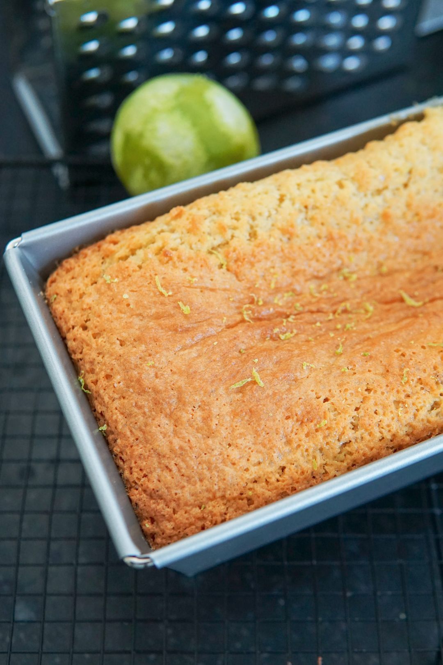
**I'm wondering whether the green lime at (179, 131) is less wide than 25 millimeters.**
No.

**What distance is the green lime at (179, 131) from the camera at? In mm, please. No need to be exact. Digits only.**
352

